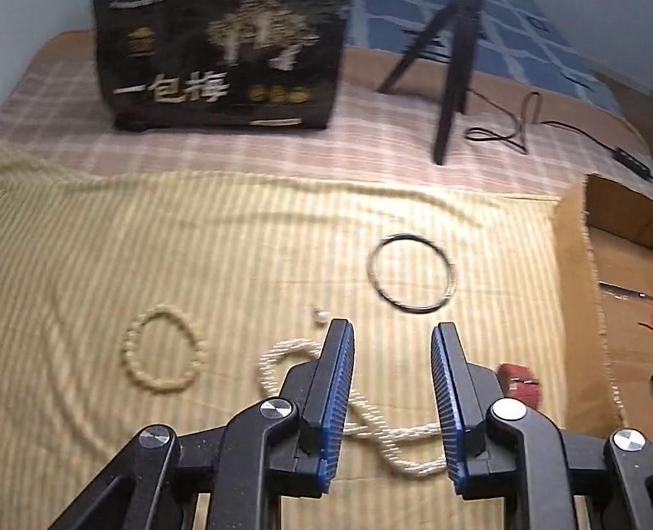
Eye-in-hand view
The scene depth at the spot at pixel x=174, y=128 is 14.5 in.
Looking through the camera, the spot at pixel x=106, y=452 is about 8.4 in away.
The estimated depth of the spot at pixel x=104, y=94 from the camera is 12.6 in.
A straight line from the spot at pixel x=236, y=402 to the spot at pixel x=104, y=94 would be 11.9 in long.
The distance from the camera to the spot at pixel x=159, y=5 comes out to 10.6 in.
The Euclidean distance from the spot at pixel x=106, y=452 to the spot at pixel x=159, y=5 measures 13.4 in.
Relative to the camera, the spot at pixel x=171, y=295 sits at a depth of 11.0 in.
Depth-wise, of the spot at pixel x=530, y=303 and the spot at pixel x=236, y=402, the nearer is the spot at pixel x=236, y=402.
